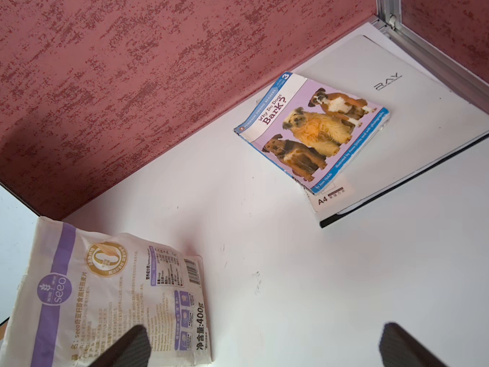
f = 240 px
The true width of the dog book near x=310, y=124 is 0.151 metres.
